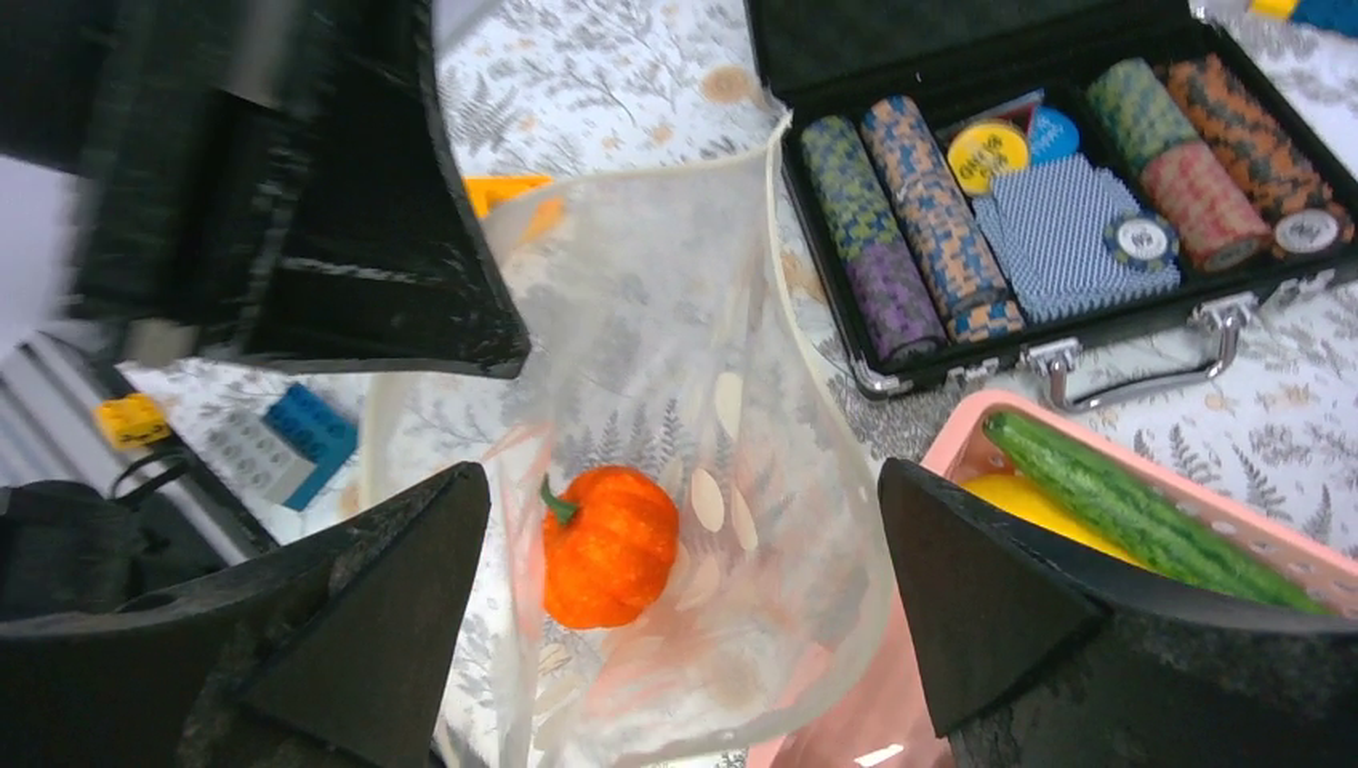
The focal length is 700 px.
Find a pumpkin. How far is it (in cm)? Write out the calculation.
Location: (606, 544)
Endpoints: (609, 466), (611, 627)
Span in the image = √((611 − 609)² + (627 − 466)²) = 161 px
Physical span ≈ 7.9 cm
Depth = focal length × physical span / span in the image = 700 × 7.9 / 161 = 34.3 cm
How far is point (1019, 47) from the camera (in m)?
0.469
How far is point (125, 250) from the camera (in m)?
0.104
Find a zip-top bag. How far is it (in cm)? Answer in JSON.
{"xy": [673, 368], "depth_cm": 44.8}
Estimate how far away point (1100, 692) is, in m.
0.070
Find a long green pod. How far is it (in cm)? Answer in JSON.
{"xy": [1129, 504], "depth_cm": 29.2}
